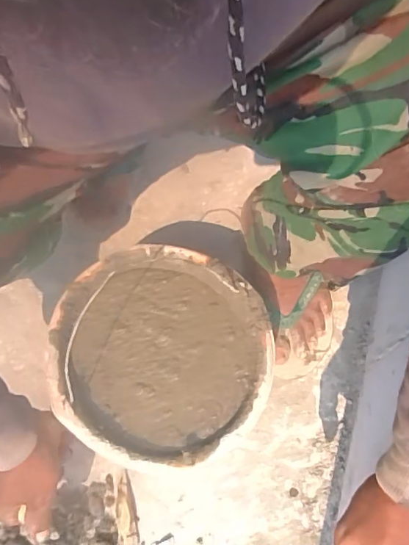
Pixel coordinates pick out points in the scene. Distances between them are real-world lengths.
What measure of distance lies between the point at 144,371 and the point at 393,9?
41.8 cm

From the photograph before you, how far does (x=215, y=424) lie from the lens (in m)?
0.51

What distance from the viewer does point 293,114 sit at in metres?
0.37

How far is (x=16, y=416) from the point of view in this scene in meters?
0.49

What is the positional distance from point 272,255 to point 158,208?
0.784ft

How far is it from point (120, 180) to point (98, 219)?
7.3 centimetres

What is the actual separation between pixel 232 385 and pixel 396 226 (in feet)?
0.81

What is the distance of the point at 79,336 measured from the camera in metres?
0.56

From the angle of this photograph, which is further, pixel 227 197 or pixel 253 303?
pixel 227 197

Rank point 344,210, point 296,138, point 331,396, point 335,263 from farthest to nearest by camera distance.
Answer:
point 331,396 → point 335,263 → point 344,210 → point 296,138

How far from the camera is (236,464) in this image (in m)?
0.63

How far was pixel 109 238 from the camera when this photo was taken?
79.1 centimetres

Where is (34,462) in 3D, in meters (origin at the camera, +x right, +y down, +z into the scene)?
(-0.173, 0.198, 0.504)

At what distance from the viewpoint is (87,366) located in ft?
1.81

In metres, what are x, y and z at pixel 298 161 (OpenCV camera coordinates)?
(0.084, -0.097, 0.424)

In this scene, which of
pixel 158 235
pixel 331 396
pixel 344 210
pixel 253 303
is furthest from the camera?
pixel 158 235

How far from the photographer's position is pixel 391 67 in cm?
29.2

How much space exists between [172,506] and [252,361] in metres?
0.24

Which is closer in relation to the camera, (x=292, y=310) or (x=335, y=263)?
(x=335, y=263)

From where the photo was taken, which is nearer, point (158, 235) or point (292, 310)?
point (292, 310)

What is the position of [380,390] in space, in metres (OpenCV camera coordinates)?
(0.204, 0.136, 0.521)

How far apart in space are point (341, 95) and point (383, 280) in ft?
1.36

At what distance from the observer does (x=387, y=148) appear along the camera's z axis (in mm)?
322
